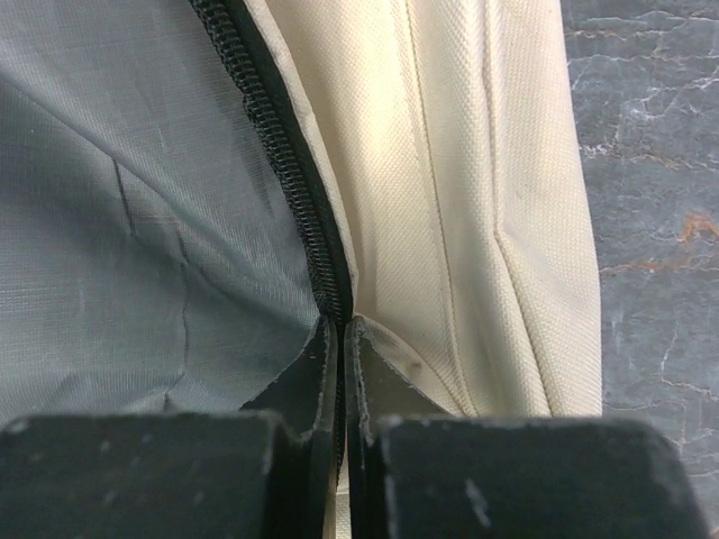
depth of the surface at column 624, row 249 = 19 centimeters
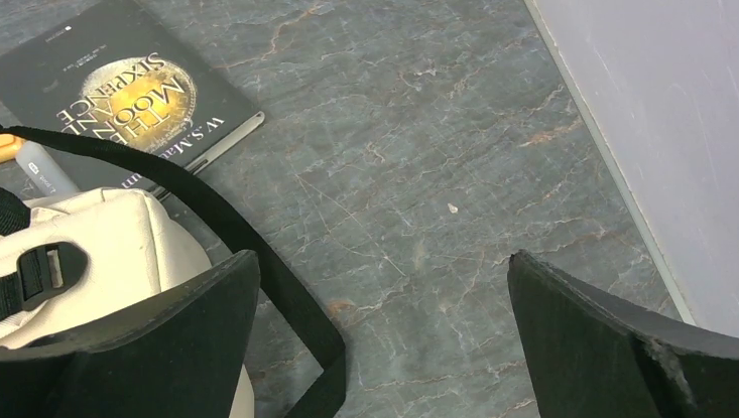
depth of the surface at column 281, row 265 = 34 centimeters
